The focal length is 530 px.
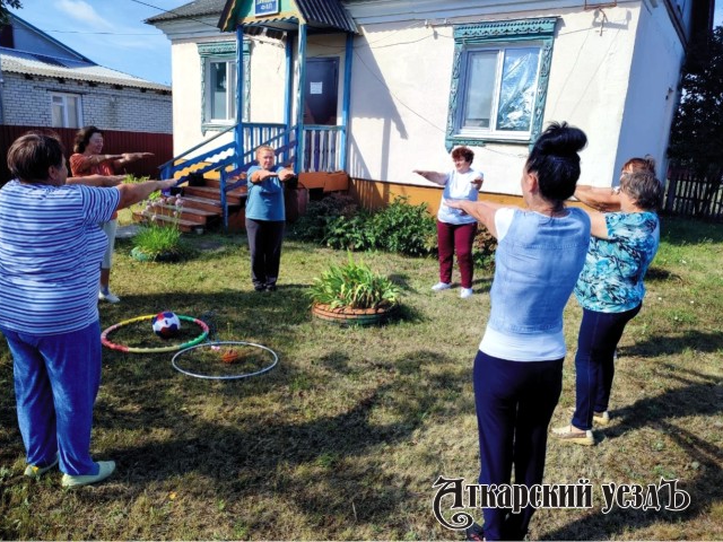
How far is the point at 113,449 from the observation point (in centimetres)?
336

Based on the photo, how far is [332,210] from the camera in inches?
404

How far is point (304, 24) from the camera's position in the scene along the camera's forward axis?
9.68m

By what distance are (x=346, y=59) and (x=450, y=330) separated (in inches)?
282

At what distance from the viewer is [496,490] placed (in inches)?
98.2

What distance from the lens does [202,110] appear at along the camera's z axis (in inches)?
520

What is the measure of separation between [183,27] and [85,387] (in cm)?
1268

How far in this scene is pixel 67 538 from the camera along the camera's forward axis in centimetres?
266

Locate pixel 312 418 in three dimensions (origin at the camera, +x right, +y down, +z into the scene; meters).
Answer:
(-0.36, 1.07, 3.87)

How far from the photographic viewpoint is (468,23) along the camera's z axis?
30.7 ft

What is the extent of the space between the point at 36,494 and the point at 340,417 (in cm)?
191

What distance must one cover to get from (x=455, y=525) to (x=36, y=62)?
83.0 ft

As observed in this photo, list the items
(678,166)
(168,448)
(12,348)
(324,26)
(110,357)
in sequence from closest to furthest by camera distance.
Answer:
(12,348) → (168,448) → (110,357) → (324,26) → (678,166)

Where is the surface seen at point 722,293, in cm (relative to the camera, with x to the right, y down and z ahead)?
(495, 30, 737)

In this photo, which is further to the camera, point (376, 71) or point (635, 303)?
point (376, 71)

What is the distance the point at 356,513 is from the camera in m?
2.95

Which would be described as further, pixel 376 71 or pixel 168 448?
pixel 376 71

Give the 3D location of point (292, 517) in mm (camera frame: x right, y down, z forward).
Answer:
(-376, 1337, 2889)

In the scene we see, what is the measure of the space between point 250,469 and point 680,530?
2453 millimetres

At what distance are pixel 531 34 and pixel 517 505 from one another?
8.29 meters

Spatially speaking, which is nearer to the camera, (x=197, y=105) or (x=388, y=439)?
(x=388, y=439)

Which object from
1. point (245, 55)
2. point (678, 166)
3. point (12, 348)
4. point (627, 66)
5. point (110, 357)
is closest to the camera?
point (12, 348)

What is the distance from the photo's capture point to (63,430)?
2.85 m
